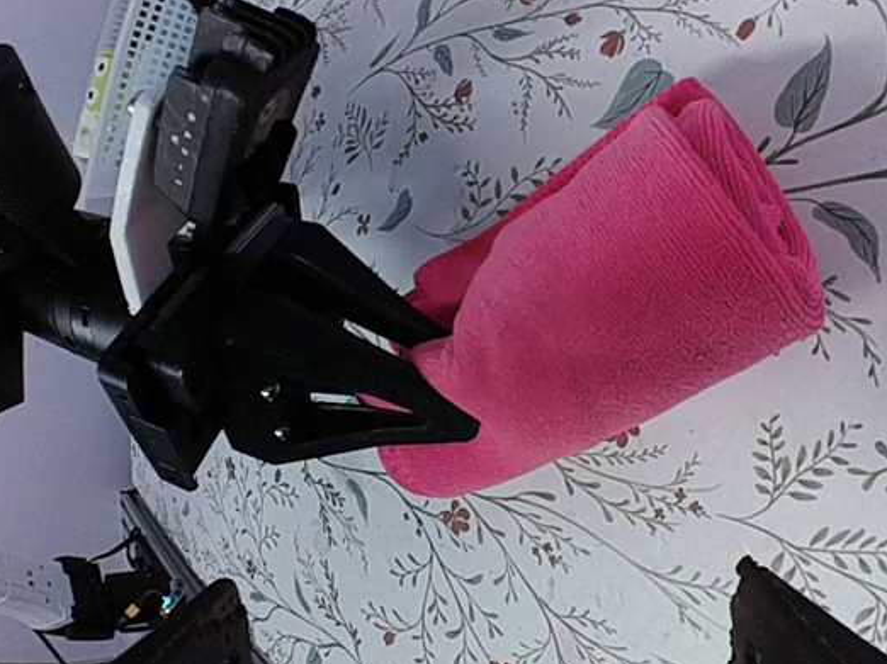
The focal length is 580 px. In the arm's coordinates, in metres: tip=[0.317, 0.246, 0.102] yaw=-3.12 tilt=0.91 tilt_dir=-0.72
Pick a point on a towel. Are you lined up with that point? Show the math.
Towel: at (653, 270)
Spot straight below the gripper: (706, 510)
Error right in the picture: about 0.009 m (as if seen from straight overhead; perspective puts the point's pixel left of the landing spot)
Error up in the picture: about 0.066 m
Picture right, in the arm's axes = (cos(yaw), sin(yaw)) = (cos(-3.12), sin(-3.12)) = (-1.000, -0.022)
Picture up, in the arm's axes = (-sin(yaw), cos(yaw)) = (0.022, -1.000)
Move = error right * picture right + error up * picture up = 0.009 * (-1.000, -0.022) + 0.066 * (0.022, -1.000) = (-0.008, -0.066) m
Goal = tip + move = (0.317, 0.246) + (-0.008, -0.066) = (0.309, 0.180) m
Distance to move = sqrt((-0.008)^2 + (-0.066)^2) = 0.066 m
Lined up (within 0.02 m)? 0.066 >= 0.02, so no
